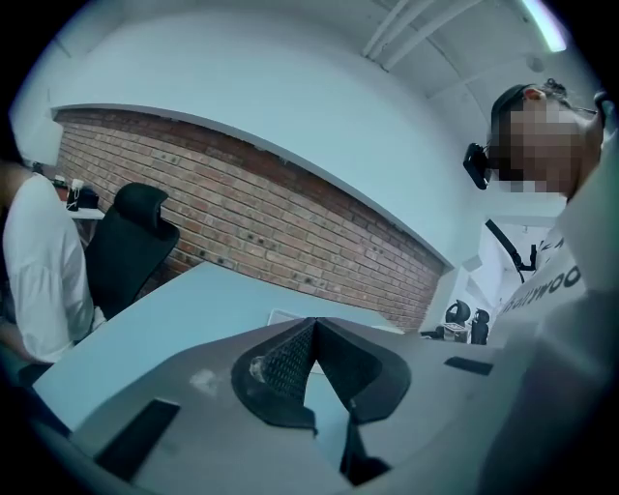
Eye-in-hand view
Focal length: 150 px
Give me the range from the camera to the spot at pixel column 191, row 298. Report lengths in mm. 362 millimetres.
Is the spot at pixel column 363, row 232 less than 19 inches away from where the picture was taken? No.
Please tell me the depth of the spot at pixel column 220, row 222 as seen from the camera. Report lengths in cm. 69.3 centimetres.
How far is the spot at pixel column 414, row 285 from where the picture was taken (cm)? 118.3 centimetres.
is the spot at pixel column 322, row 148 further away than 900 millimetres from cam No.
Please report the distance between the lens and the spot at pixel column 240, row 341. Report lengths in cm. 6.7 centimetres.
